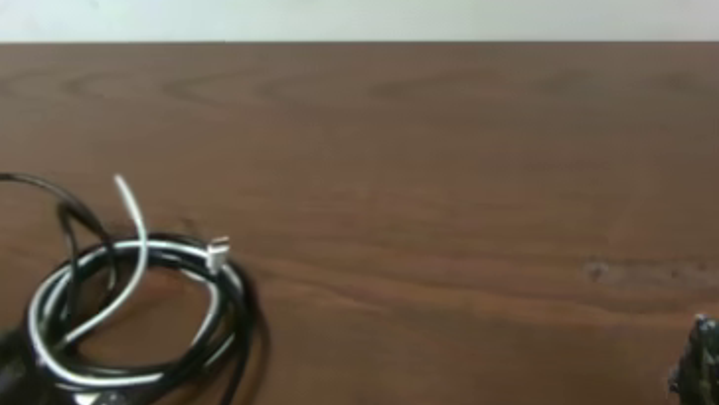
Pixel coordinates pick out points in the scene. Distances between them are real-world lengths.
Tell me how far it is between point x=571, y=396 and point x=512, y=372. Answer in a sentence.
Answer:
The 3D distance between point x=571, y=396 and point x=512, y=372 comes to 26 mm.
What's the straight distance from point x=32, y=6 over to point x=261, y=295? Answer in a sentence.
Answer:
The distance separating point x=32, y=6 and point x=261, y=295 is roughly 511 mm.
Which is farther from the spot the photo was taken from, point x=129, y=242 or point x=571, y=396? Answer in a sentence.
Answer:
Of the two, point x=129, y=242 and point x=571, y=396, the farther is point x=129, y=242.
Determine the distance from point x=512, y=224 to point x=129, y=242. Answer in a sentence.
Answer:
The distance separating point x=512, y=224 and point x=129, y=242 is roughly 219 mm.
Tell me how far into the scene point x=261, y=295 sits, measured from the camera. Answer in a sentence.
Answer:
Looking through the camera, point x=261, y=295 is about 347 mm away.
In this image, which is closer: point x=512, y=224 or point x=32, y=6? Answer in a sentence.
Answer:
Between point x=512, y=224 and point x=32, y=6, the one that comes first in depth is point x=512, y=224.
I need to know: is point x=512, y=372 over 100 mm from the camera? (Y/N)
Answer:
Y
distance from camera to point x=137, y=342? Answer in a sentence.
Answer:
Looking through the camera, point x=137, y=342 is about 327 mm away.
